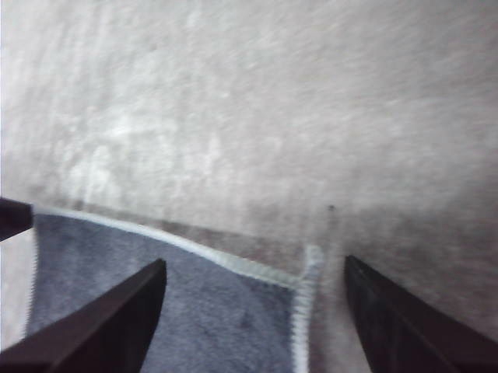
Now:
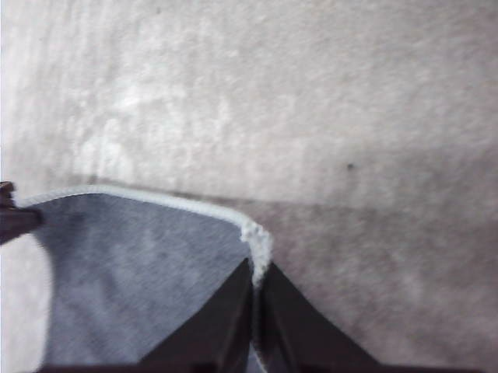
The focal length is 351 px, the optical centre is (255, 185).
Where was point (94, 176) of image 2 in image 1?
[81, 201]
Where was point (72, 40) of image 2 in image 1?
[65, 66]
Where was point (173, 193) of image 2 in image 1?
[161, 222]
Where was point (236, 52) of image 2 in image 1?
[227, 94]
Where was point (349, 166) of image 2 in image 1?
[330, 207]
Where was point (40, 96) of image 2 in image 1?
[28, 118]
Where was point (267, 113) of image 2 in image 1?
[255, 152]
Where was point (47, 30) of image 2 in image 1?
[39, 54]
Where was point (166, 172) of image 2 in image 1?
[154, 202]
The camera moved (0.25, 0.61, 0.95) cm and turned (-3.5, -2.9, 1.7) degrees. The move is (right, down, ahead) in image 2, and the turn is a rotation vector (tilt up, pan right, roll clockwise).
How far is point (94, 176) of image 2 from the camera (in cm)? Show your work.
In image 1: (81, 201)
Lens distortion: small
Corrected for the turn = (81, 201) rotated by (3.5, 2.9, -1.7) degrees = (103, 184)
Disparity in x = 103 - 94 = 9 px, too small to triangulate
Depth by eye: about 26.4 cm
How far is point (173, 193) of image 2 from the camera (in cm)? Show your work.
In image 1: (161, 222)
Lens distortion: small
Corrected for the turn = (161, 222) rotated by (3.5, 2.9, -1.7) degrees = (181, 203)
Disparity in y = 203 - 193 = 10 px
Pixels from centre = 203 - 185 = 18 px
Depth = (focal length * move down - pixels from centre * move ahead) / disparity = (351 * 0.61 - 18 * 0.95) / 10 = (214.11 - 17.1) / 10 = 197.01 / 10 = 19.7 cm
